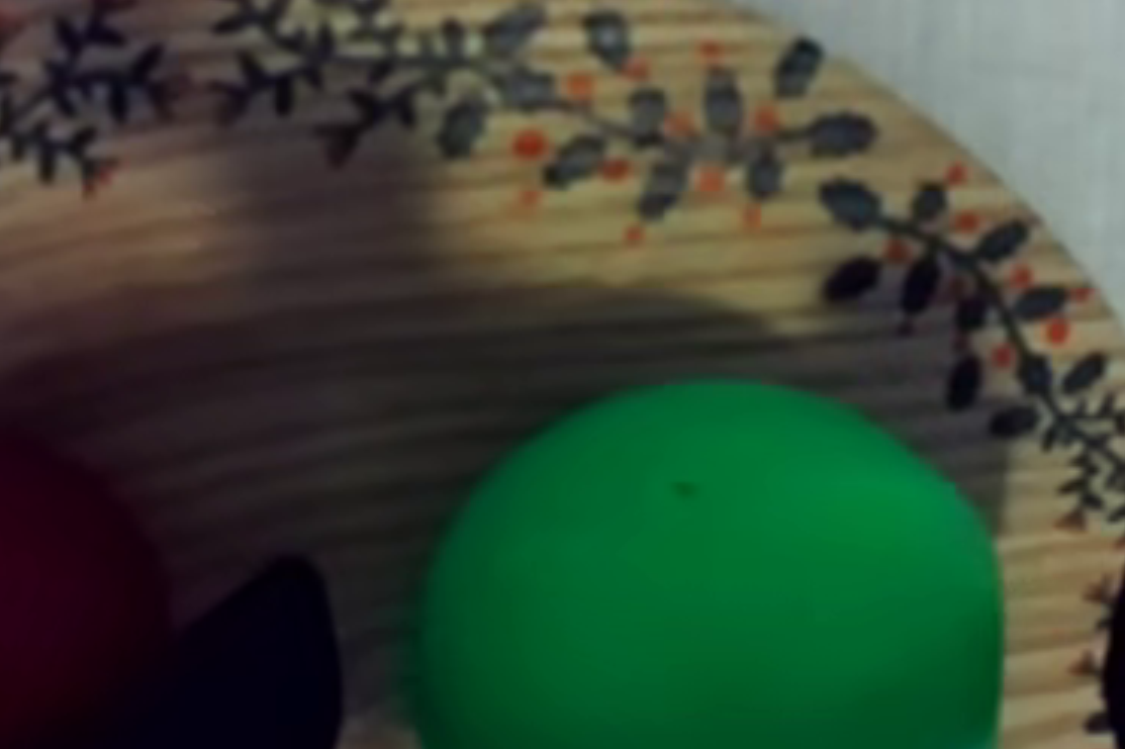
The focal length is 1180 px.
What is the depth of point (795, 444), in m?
0.119
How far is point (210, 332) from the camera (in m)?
0.134
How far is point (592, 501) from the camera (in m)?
0.115
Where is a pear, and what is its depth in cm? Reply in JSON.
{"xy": [714, 641], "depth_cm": 10.7}
